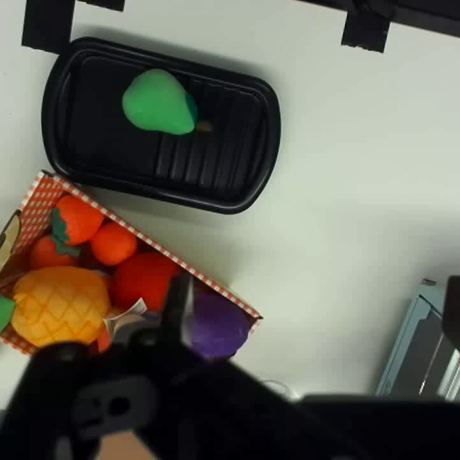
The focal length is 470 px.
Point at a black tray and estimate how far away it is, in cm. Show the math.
Position in the image: (200, 170)
Edges: (43, 100), (276, 157)
Size in pixels = sqrt((276 - 43)^2 + (157 - 100)^2) = 240 px
True size: about 25.7 cm
Distance = focal length * true size / size in pixels = 470 * 25.7 / 240 = 50.3 cm
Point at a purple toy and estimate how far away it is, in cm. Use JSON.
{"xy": [222, 323], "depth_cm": 47.0}
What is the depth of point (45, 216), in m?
0.498
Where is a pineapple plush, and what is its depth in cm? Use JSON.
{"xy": [61, 292], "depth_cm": 45.7}
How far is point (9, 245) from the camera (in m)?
0.433
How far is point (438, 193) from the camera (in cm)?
57.3
